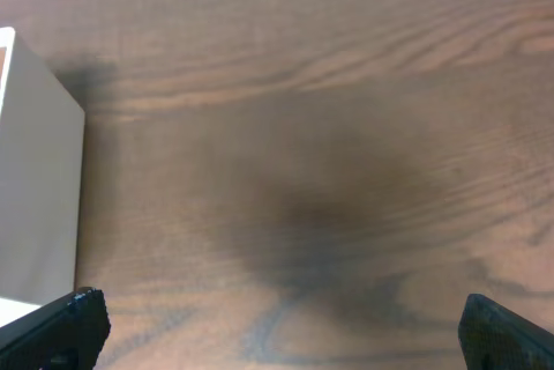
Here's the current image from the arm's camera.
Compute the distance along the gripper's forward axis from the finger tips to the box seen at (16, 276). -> 104 mm
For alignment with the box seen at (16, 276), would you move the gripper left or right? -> Left
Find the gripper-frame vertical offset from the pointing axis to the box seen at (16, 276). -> Down 70 mm
